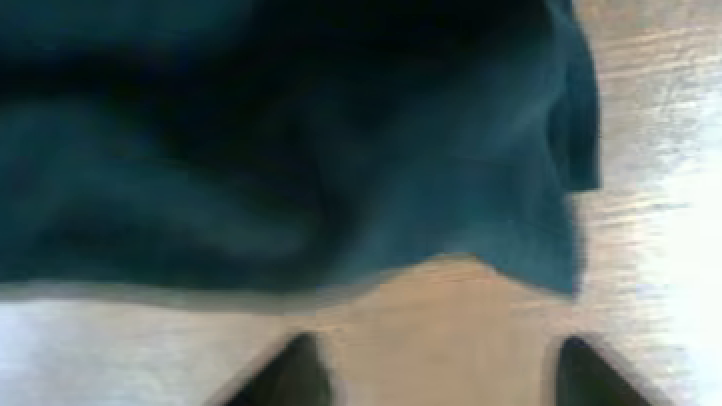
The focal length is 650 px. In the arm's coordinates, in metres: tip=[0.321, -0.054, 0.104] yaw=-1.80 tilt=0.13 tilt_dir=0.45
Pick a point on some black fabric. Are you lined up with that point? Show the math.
Black fabric: at (197, 59)
Going straight down, the gripper lands at: (468, 135)
Error right in the picture ~ -0.085 m
Error up in the picture ~ 0.019 m
Picture right, in the arm's axes = (cos(yaw), sin(yaw)) = (cos(-1.80), sin(-1.80)) = (-0.227, -0.974)
Picture up, in the arm's axes = (-sin(yaw), cos(yaw)) = (0.974, -0.227)
Move = error right * picture right + error up * picture up = -0.085 * (-0.227, -0.974) + 0.019 * (0.974, -0.227) = (0.038, 0.078) m
Target = tip + move = (0.321, -0.054) + (0.038, 0.078) = (0.359, 0.024) m
Distance to move = sqrt(0.038**2 + 0.078**2) = 0.087 m
Lined up (within 0.02 m)? 0.087 >= 0.02, so no
